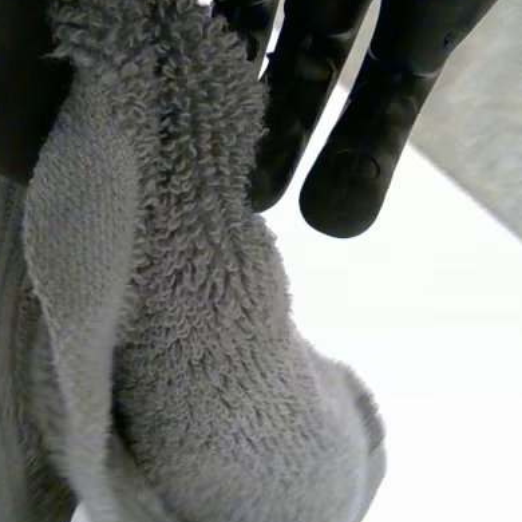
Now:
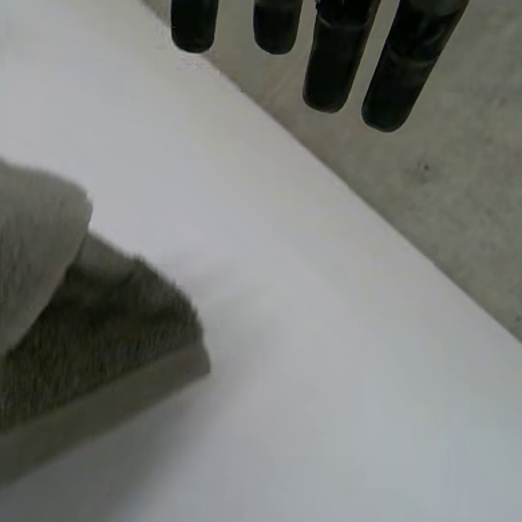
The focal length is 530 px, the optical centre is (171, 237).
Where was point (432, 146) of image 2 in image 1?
out of view
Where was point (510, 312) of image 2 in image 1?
out of view
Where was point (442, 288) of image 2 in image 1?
out of view
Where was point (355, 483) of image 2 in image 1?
out of view
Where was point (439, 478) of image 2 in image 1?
out of view
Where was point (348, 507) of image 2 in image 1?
out of view
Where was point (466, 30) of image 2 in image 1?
out of view
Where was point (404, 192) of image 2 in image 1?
out of view
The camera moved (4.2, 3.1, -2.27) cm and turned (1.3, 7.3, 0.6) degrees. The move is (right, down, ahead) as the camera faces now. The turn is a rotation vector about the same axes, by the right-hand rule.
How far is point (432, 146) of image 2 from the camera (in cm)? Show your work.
In image 1: out of view, so can't triangulate
Estimated depth ≈ 60.1 cm
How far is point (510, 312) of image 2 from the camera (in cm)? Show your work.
In image 1: out of view, so can't triangulate
Estimated depth ≈ 59.3 cm
